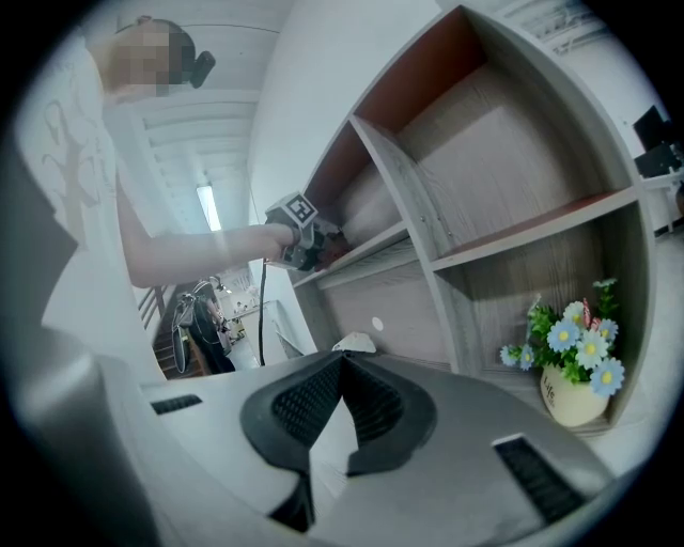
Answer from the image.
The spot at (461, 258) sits 16.1 cm from the camera.
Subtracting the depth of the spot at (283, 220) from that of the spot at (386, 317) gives 16.9 cm.
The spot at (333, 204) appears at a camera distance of 52.7 cm.
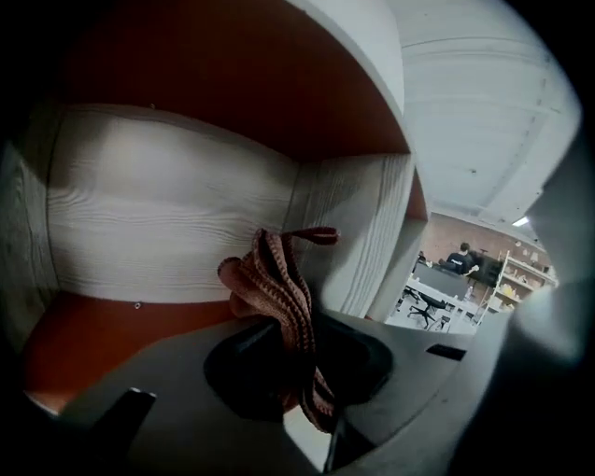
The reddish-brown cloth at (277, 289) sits 8.5 cm from the camera.
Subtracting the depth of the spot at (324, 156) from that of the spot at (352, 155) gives -2.2 cm.
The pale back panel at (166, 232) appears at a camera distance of 11.4 cm.
